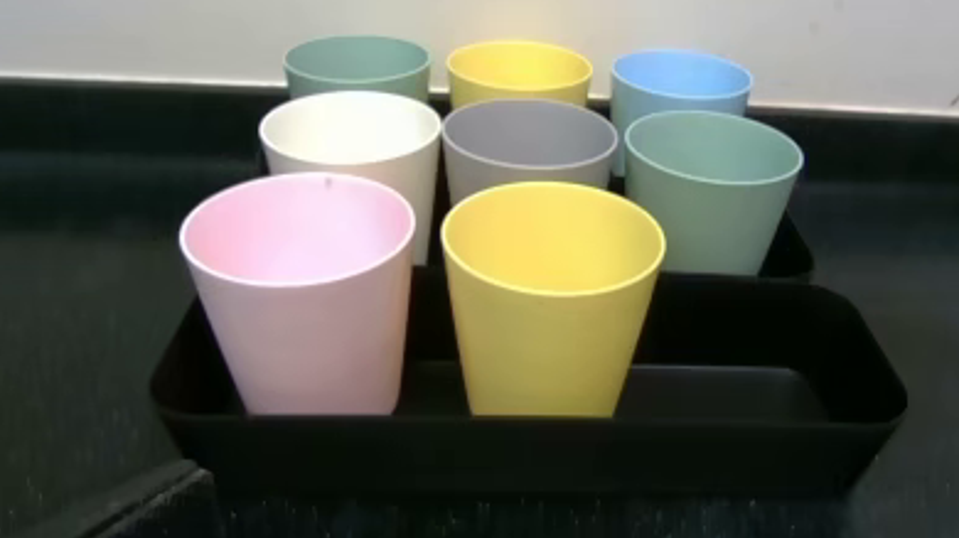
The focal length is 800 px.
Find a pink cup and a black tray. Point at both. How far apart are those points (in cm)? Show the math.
Pink cup: at (298, 293), depth ≈ 23.6 cm
Black tray: at (770, 440), depth ≈ 27.2 cm
Gap across the image ≈ 15.8 cm
Depth gap = 27.2 - 23.6 = 3.6 cm
Total distance = √(gap across the image² + depth gap²) = √(15.8² + 3.6²) = 16.2 cm
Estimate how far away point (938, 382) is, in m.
0.36
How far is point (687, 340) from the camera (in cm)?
34.4
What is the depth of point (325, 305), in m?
0.24
